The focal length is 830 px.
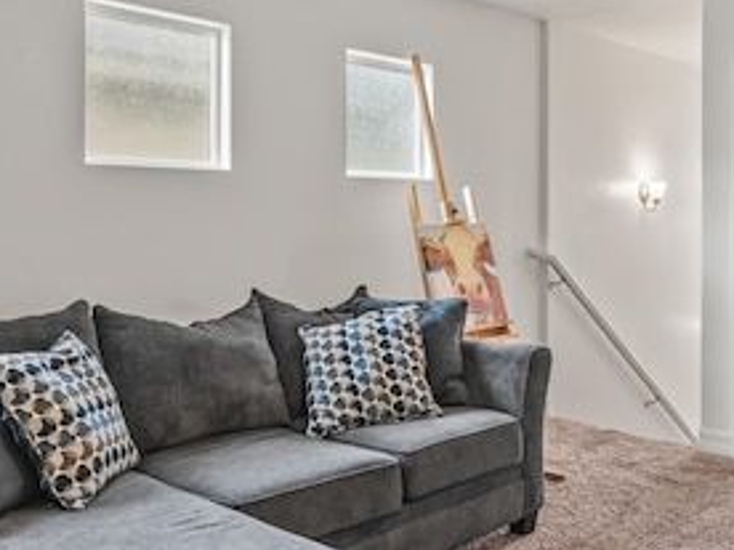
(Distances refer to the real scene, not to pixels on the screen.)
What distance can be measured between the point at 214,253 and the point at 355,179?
2.79 feet

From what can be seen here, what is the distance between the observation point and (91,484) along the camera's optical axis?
225 cm

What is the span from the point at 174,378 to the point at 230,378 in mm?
198

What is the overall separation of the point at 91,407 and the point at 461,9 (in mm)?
3062

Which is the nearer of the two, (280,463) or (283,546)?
(283,546)

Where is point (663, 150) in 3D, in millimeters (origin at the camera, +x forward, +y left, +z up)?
(5165, -1892, 794)

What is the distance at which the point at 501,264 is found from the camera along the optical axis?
4.80 meters

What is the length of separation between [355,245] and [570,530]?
1.63 meters

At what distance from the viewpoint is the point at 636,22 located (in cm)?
490

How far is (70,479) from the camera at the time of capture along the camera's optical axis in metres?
2.21

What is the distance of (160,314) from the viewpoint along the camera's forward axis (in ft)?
10.9

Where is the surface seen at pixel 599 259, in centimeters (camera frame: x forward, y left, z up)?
(511, -146, 10)

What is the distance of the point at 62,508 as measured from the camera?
2180mm

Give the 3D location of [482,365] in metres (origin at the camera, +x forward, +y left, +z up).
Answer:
(3.24, -0.46, -0.36)

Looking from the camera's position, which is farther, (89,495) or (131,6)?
(131,6)

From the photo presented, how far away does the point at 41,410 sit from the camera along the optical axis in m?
2.23

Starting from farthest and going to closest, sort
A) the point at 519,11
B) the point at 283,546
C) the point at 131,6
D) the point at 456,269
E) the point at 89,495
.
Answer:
1. the point at 519,11
2. the point at 456,269
3. the point at 131,6
4. the point at 89,495
5. the point at 283,546

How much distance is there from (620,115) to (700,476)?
7.97 feet

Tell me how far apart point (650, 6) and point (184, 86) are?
8.68 feet

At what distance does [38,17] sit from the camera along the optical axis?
2986 millimetres

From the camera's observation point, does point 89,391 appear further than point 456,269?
No

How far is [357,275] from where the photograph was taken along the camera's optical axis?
4.01m

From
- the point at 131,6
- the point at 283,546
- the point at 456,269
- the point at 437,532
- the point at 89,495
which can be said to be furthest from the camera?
the point at 456,269
